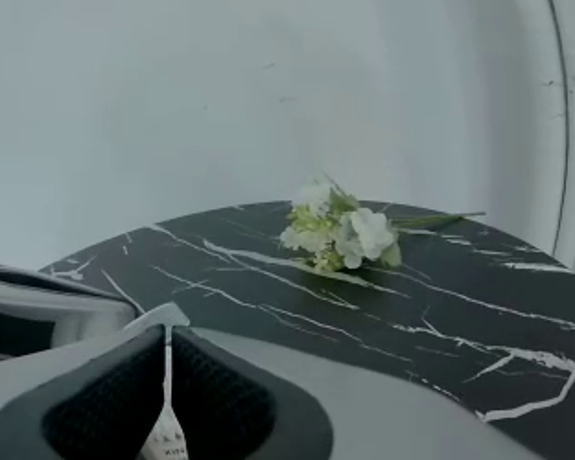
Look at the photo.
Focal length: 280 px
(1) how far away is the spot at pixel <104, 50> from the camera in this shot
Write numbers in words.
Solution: forty-two centimetres
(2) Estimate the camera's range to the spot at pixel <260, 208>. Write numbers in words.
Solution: fifty-seven centimetres
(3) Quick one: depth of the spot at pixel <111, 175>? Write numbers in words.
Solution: fifty-two centimetres
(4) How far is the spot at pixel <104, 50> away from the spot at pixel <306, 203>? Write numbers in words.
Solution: fifty-two centimetres
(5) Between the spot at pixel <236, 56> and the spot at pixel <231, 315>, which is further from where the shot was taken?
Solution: the spot at pixel <236, 56>
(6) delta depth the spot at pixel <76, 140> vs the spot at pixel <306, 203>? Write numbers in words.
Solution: thirteen centimetres
